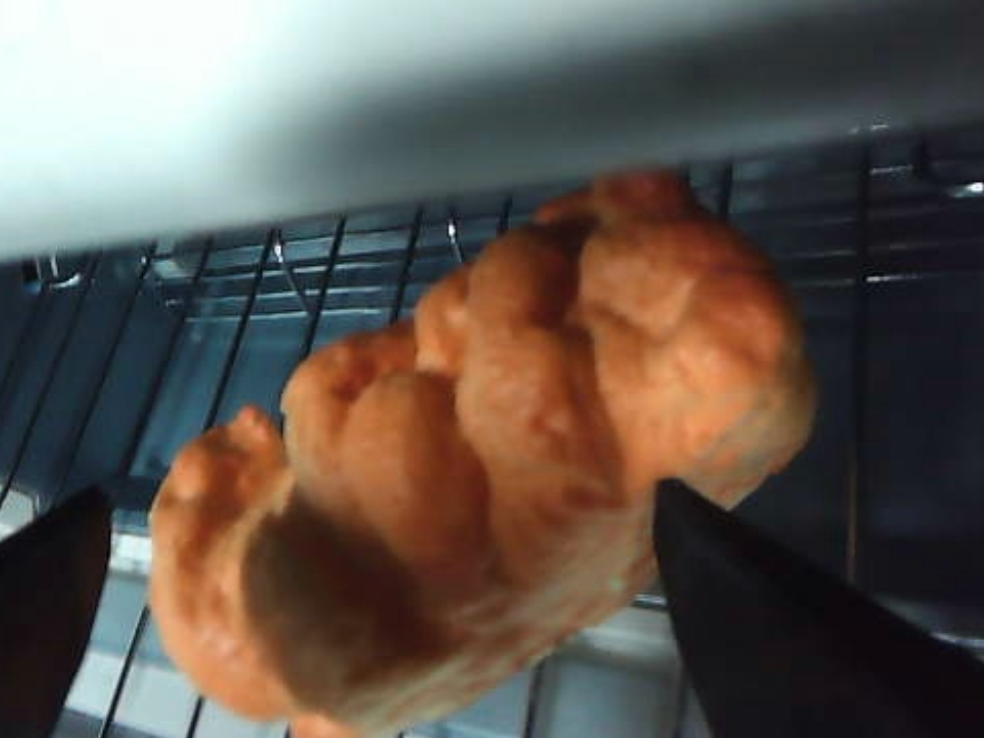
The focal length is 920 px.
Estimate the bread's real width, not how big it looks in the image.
The width of the bread is 5.4 cm.
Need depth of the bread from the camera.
Measured from the camera, the bread is 12.1 cm away.
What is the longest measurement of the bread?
The longest side of the bread is approximately 10.0 cm.
